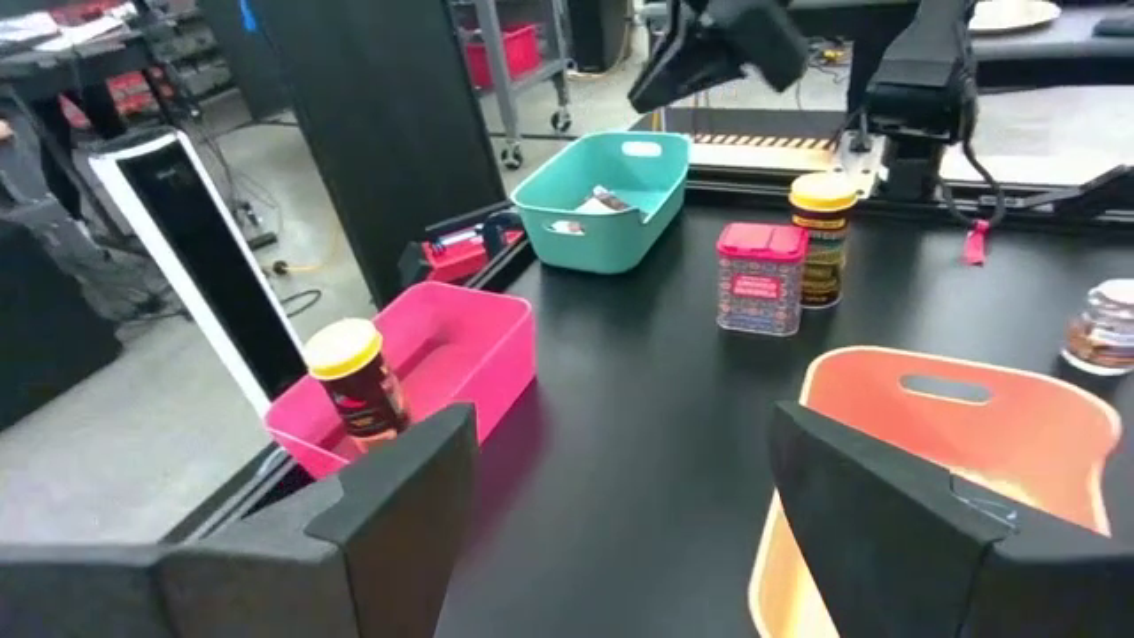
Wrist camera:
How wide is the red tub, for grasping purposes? around 64 mm
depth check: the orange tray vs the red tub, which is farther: the red tub
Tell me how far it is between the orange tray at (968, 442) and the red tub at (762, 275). around 181 mm
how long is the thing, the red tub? around 92 mm
